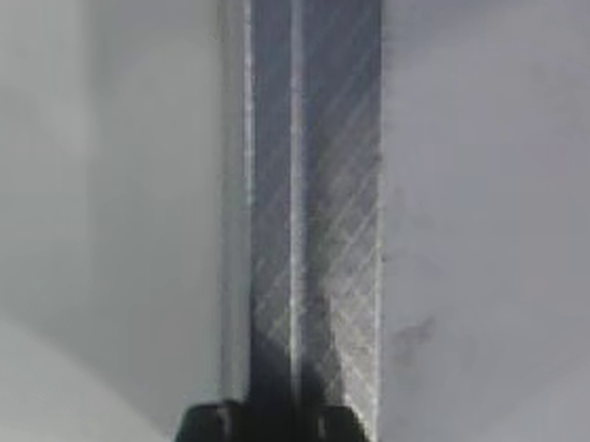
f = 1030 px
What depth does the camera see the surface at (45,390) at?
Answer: 133 mm
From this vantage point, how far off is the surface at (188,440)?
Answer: 106 mm
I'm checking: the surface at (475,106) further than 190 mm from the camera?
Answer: nope
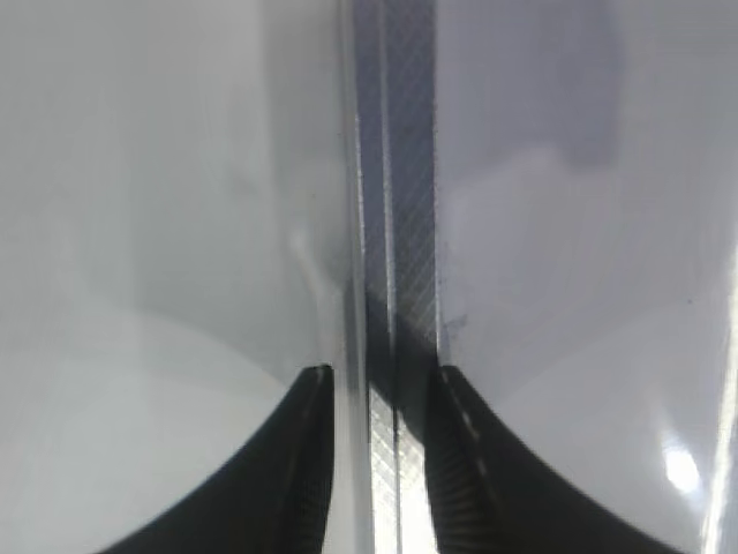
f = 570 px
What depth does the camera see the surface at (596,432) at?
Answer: 142 mm
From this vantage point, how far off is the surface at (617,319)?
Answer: 141 mm
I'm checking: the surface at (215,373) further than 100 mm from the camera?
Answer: yep
